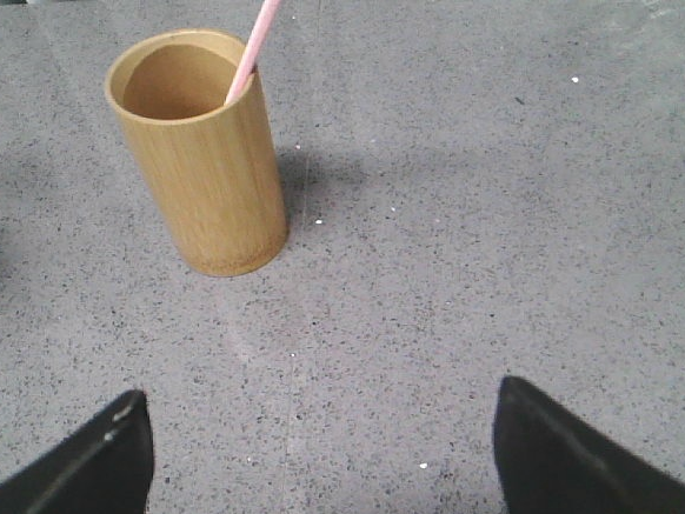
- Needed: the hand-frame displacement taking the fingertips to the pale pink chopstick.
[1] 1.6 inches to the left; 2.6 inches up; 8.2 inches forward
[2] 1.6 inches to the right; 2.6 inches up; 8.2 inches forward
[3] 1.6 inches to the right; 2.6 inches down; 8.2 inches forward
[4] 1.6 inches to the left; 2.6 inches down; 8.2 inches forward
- 1
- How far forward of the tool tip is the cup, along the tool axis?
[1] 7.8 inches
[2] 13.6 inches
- 1
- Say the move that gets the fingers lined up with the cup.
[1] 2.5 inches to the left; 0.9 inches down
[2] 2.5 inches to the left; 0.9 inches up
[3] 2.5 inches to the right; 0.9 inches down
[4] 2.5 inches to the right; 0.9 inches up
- 2
